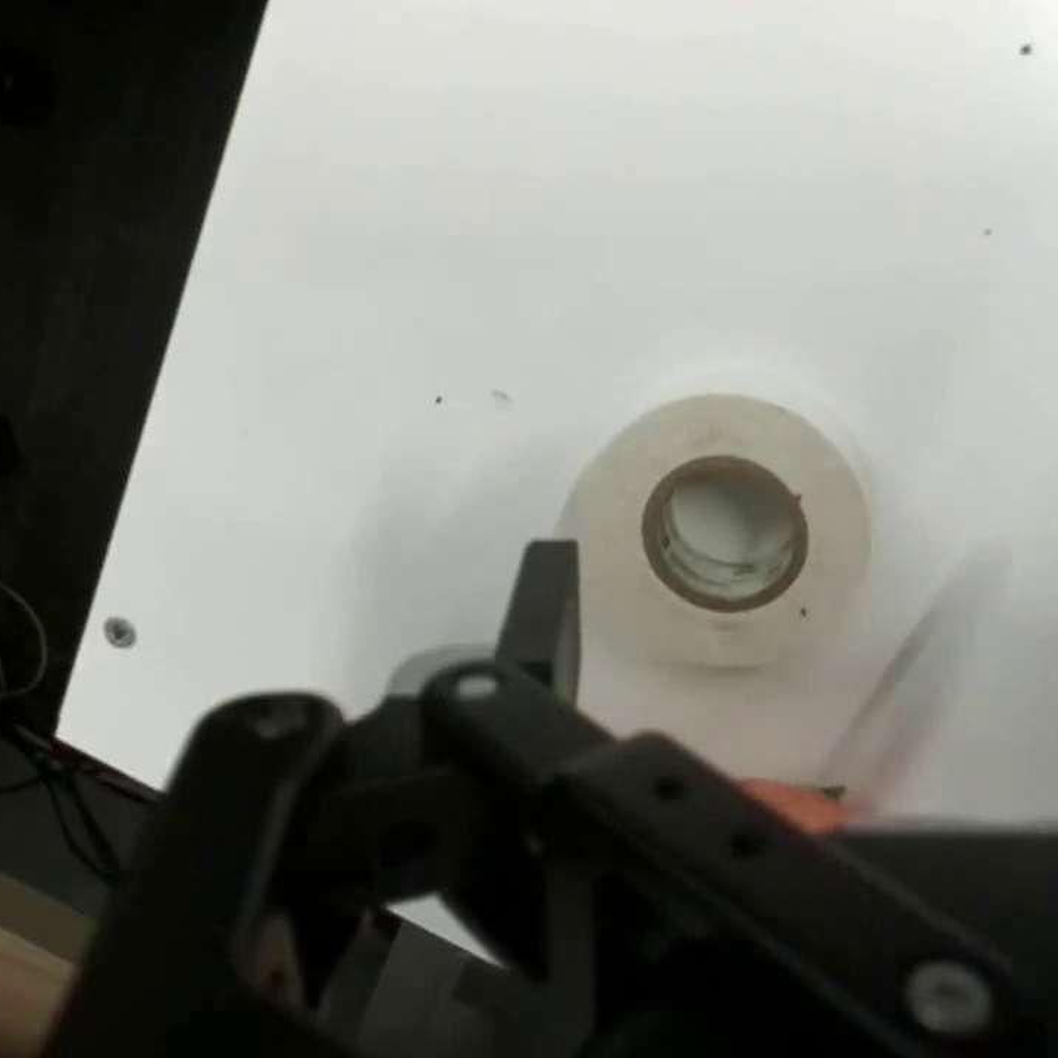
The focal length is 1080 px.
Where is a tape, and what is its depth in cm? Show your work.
Position in the image: (714, 519)
Endpoints: (567, 529), (869, 529)
Span in pixels = 869 - 567 = 302 px
Physical span: about 5.7 cm
Depth = focal length * physical span / span in pixels = 1080 * 5.7 / 302 = 20.4 cm
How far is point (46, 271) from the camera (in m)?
1.095
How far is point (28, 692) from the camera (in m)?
1.282
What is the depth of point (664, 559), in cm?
21.4
